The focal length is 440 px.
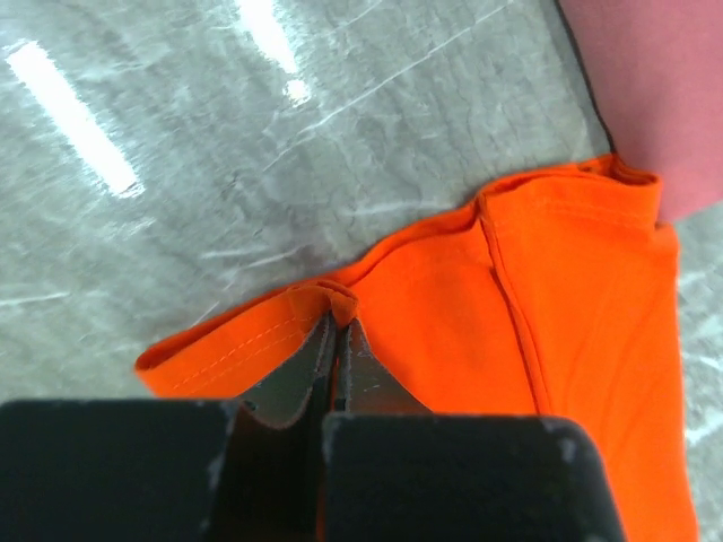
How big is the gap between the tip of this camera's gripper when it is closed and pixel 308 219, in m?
0.045

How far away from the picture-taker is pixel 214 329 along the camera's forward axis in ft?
0.569

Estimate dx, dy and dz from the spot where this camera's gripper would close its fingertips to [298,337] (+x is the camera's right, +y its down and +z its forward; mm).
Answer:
(-19, 8, 29)

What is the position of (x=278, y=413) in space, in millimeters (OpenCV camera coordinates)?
(-13, 23, 71)

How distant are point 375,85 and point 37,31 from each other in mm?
104

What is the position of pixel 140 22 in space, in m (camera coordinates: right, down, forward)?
(-0.067, -0.077, 0.133)

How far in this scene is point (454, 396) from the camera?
0.212m

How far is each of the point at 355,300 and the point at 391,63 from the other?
0.288 feet

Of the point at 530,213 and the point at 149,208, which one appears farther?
the point at 530,213

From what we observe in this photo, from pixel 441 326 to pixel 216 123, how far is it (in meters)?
0.122

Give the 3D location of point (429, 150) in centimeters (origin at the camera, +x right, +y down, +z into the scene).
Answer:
(2.7, -4.7, 16.9)

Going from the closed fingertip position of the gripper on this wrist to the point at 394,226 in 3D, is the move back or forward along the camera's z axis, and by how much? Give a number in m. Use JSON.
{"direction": "forward", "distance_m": 0.028}

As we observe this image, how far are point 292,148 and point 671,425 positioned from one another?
26.1cm

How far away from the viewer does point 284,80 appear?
148 millimetres

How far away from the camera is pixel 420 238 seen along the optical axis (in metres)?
0.176

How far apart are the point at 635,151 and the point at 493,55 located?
0.215 ft

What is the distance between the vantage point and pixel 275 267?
172 millimetres

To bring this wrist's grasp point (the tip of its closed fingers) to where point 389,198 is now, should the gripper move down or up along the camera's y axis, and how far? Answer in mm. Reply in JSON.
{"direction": "up", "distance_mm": 47}

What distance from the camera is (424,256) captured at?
0.592 ft

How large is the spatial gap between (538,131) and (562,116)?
12 mm

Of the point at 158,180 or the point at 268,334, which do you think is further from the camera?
the point at 268,334

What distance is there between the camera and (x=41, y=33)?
0.128 meters

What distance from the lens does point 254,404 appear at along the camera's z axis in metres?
0.076

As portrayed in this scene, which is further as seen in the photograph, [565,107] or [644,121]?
[565,107]

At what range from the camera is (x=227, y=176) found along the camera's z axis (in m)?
0.155
